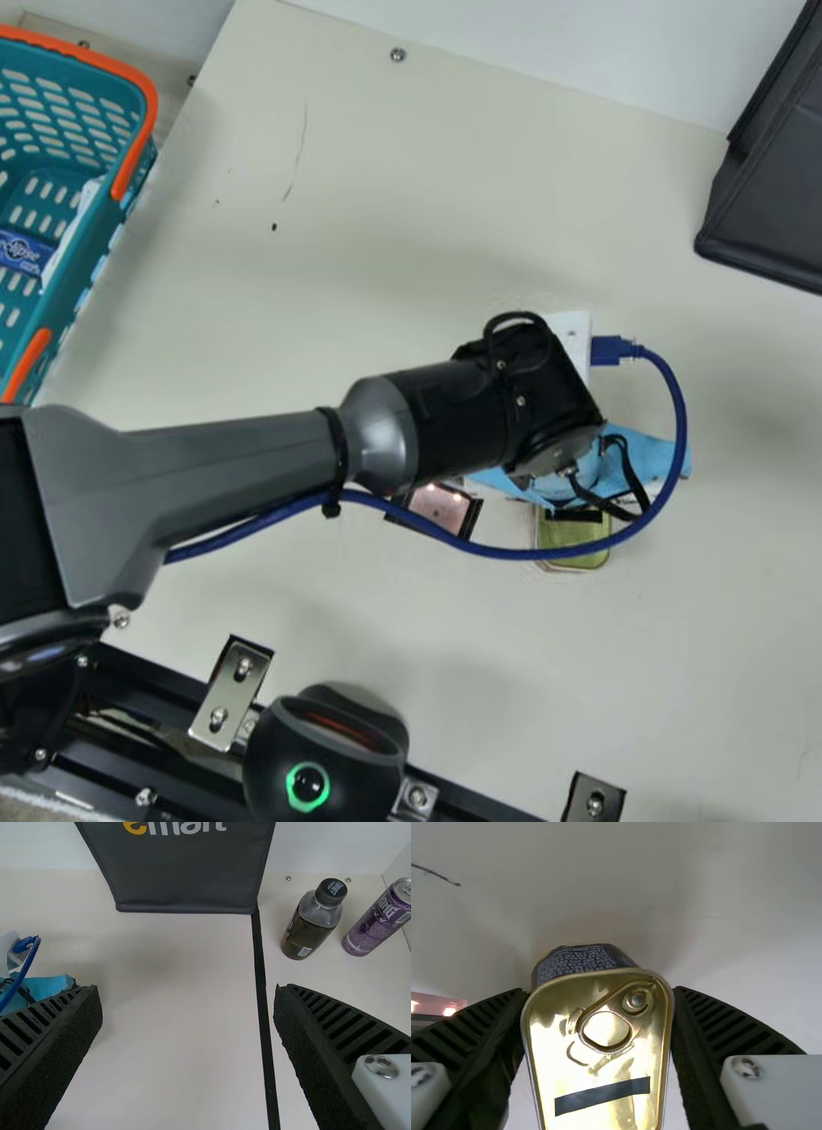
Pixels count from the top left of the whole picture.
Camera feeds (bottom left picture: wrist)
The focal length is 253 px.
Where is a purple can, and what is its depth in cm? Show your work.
Position in the image: (379, 918)
Endpoints: (370, 907), (396, 930)
Size in the image = √((396 - 370)² + (930 - 907)²) = 35 px
Real size ≈ 5.6 cm
Distance from the camera = focal length · real size / size in the image = 253 · 5.6 / 35 = 40.5 cm
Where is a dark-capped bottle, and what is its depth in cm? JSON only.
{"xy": [311, 922], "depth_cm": 39.1}
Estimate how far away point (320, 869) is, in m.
0.60
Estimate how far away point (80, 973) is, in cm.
47.8
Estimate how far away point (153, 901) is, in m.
0.52
